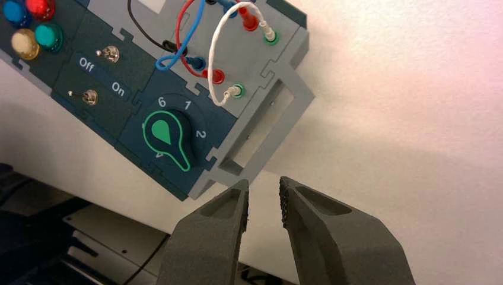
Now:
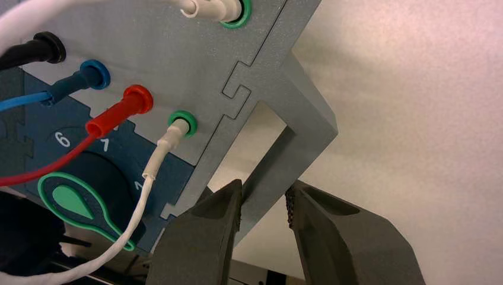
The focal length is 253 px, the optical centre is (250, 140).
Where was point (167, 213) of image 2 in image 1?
[211, 155]
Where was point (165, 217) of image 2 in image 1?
[208, 159]
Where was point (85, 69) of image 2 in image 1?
[196, 59]
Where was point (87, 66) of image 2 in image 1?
[197, 58]
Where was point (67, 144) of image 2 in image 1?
[163, 105]
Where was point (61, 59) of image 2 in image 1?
[184, 56]
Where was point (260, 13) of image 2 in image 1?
[281, 39]
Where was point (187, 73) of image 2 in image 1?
[245, 64]
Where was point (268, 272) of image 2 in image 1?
[266, 276]
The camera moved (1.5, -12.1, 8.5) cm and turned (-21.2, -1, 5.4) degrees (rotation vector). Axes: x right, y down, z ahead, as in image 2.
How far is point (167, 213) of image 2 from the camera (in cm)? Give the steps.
Same point in image 1: (211, 155)
Lens distortion: small
Without the rotation = (211, 155) rotated by (21.2, 1, -5.4) degrees = (211, 63)
Parallax in y = 63 - 213 = -150 px
Pixels from centre = 63 - 140 = -77 px
Depth = (focal length · move down - pixels from centre · move ahead) / parallax = (253 · (-12.1) - (-77) · 8.5) / (-150) = (-3061.3 - (-654.5)) / (-150) = -2406.8 / (-150) = 16.0 cm
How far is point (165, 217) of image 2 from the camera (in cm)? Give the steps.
Same point in image 1: (208, 159)
Lens distortion: small
Without the rotation = (208, 159) rotated by (21.2, 1, -5.4) degrees = (208, 67)
Parallax in y = 67 - 217 = -150 px
Pixels from centre = 67 - 140 = -73 px
Depth = (focal length · move down - pixels from centre · move ahead) / parallax = (253 · (-12.1) - (-73) · 8.5) / (-150) = (-3061.3 - (-620.5)) / (-150) = -2440.8 / (-150) = 16.3 cm
